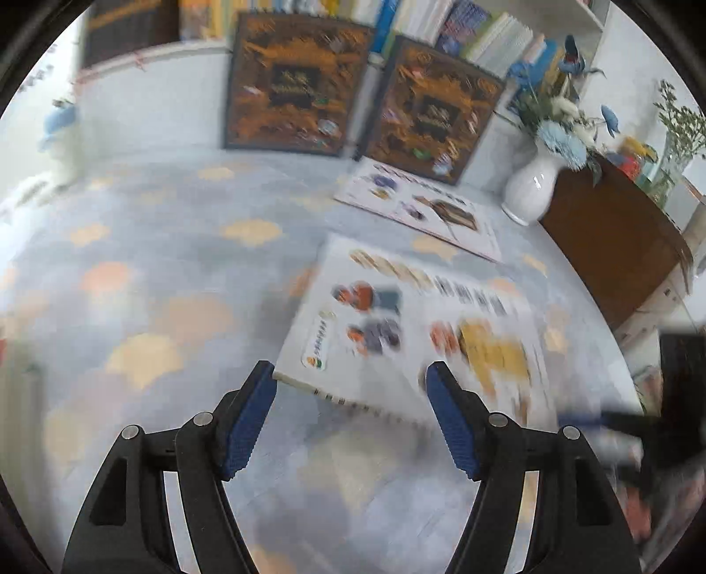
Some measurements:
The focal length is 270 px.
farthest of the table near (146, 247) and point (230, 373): table near (146, 247)
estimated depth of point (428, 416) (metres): 0.158
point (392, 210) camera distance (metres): 0.320
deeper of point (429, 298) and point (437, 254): point (437, 254)
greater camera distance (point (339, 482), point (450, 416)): point (339, 482)
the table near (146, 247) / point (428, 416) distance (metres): 0.262
